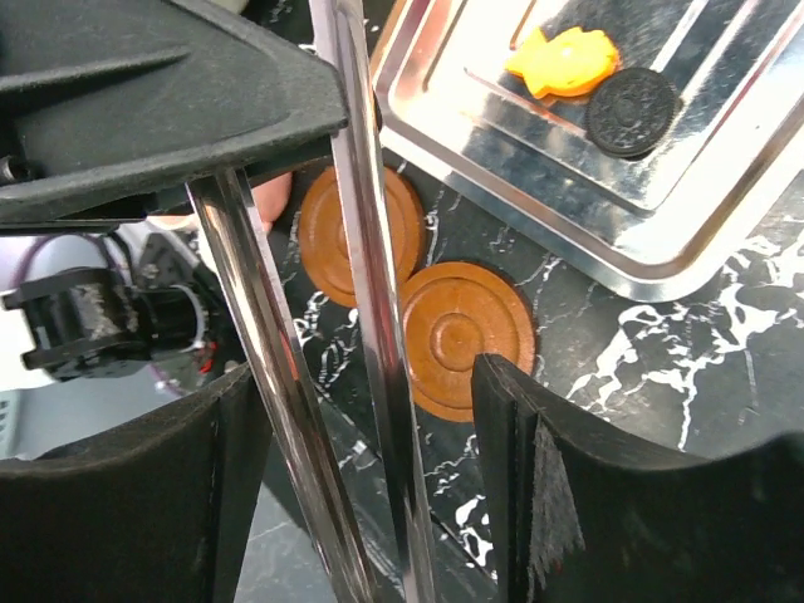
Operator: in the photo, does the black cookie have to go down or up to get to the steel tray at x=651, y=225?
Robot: down
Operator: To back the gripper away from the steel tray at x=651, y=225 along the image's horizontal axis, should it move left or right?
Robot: left
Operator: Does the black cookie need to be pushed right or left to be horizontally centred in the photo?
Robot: left
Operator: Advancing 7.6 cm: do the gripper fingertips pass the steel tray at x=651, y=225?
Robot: nope
